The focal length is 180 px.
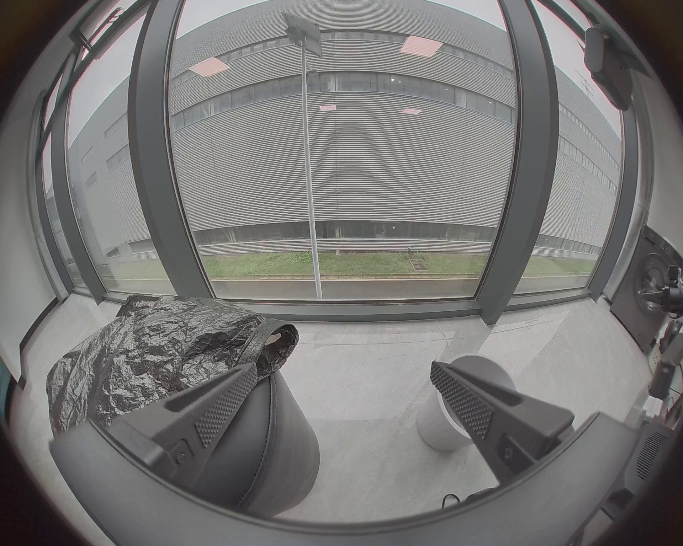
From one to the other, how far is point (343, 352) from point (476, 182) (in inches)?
33.28

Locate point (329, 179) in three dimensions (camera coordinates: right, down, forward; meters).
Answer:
(-0.037, -0.317, 0.576)

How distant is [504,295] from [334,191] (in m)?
0.814

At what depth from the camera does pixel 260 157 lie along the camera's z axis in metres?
0.516

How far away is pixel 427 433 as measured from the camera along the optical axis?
38.9cm

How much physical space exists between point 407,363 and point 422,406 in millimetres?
171

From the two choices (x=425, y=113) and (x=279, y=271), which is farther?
(x=279, y=271)

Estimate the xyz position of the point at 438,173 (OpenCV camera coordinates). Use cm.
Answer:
(34.9, -35.9, 56.3)

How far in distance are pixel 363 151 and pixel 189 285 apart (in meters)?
0.902

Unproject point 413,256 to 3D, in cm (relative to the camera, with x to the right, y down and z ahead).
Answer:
(30.9, -7.4, 74.7)

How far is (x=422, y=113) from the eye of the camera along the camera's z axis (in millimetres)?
447

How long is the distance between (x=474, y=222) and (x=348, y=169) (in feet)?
1.842

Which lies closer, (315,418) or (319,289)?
(315,418)

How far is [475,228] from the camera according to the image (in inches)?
26.43

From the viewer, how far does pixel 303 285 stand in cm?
80.9

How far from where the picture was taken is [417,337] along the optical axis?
736mm

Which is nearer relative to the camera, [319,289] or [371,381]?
[371,381]

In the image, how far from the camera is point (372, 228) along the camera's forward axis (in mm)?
679

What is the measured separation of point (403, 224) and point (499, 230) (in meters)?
0.447

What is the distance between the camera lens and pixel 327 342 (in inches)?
28.45

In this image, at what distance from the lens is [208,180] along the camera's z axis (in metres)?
0.538
